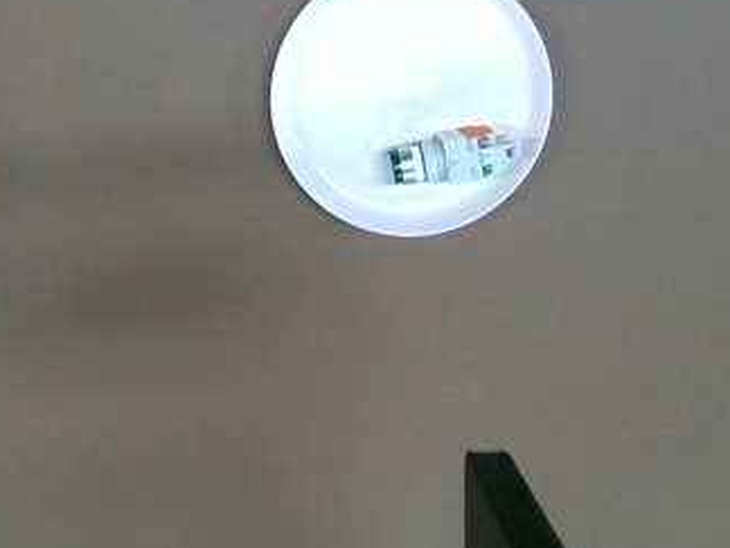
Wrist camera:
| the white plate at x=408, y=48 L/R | right |
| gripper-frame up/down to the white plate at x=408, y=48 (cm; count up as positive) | +8.0 |
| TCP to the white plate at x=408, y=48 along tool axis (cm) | 42.9 |
